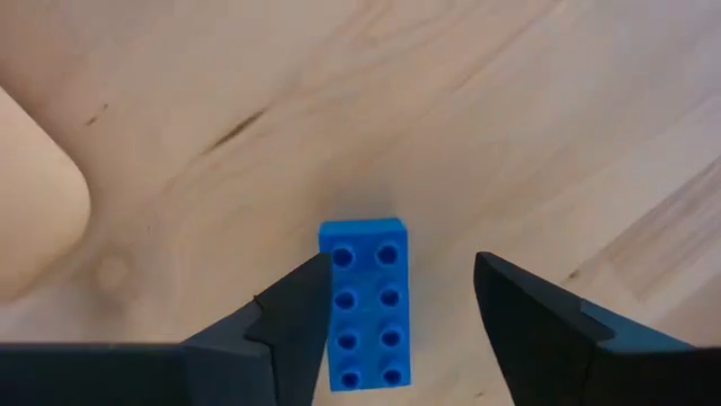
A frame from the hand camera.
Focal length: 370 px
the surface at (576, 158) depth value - 15.5 cm
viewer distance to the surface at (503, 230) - 16.0 cm
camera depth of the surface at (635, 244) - 16.8 cm
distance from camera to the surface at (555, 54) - 14.5 cm
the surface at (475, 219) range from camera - 15.8 cm
